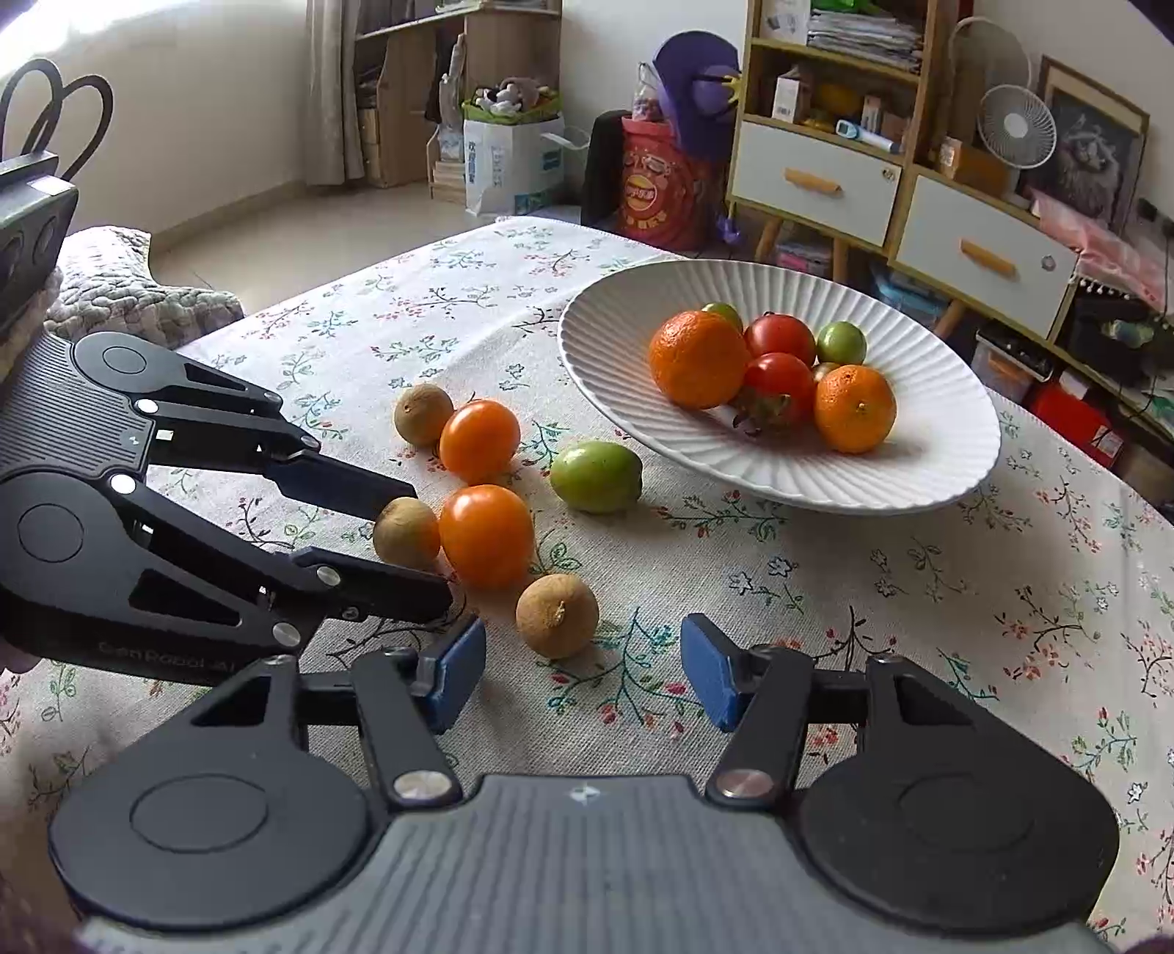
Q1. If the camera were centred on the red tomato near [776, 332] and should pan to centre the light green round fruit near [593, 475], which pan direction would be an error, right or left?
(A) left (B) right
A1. B

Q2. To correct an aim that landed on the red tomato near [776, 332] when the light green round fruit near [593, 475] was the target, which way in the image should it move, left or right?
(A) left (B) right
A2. A

